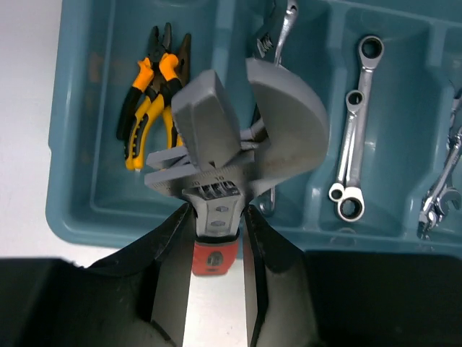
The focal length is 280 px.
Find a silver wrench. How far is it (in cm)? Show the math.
Position in the image: (371, 48)
Endpoints: (349, 221), (371, 35)
Apparent span = √((371 − 349)² + (221 − 35)²) = 187 px
True span ≈ 22.8 cm
Distance from the camera = focal length × true span / apparent span = 280 × 22.8 / 187 = 34.1 cm
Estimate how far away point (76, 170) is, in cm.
25.1
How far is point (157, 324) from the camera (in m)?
0.069
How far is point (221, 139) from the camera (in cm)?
9.4
